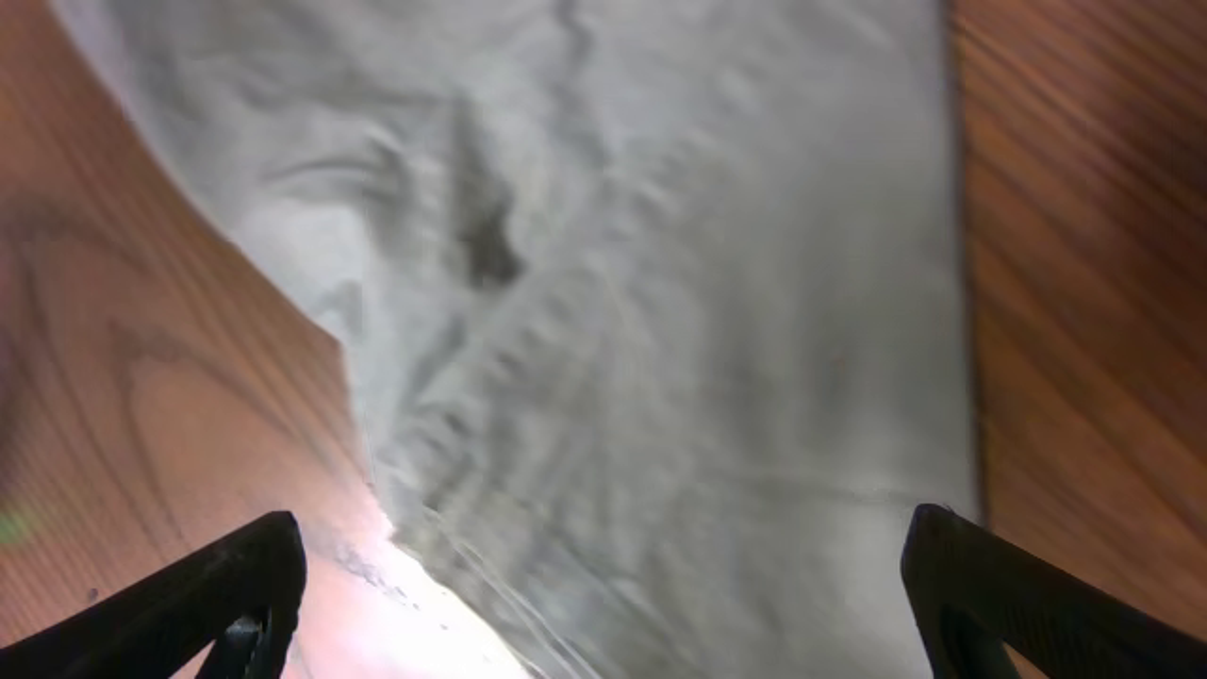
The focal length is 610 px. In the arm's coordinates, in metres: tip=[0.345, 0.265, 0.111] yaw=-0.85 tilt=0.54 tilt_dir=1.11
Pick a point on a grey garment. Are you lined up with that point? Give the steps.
Grey garment: pixel (596, 204)
Spot straight below the gripper: (666, 473)
Error right in the image ~ -0.022 m
Error up in the image ~ 0.083 m
Image right, in the arm's axes = (cos(yaw), sin(yaw)) = (cos(-0.85), sin(-0.85)) = (0.660, -0.751)
Image up, in the arm's axes = (-sin(yaw), cos(yaw)) = (0.751, 0.660)
Move = error right * image right + error up * image up = -0.022 * (0.660, -0.751) + 0.083 * (0.751, 0.660) = (0.048, 0.071) m
New position = tip + move = (0.345, 0.265) + (0.048, 0.071) = (0.393, 0.336) m
Length of the move = sqrt(0.048**2 + 0.071**2) = 0.086 m
Lined up (within 0.02 m)? 0.086 >= 0.02, so no
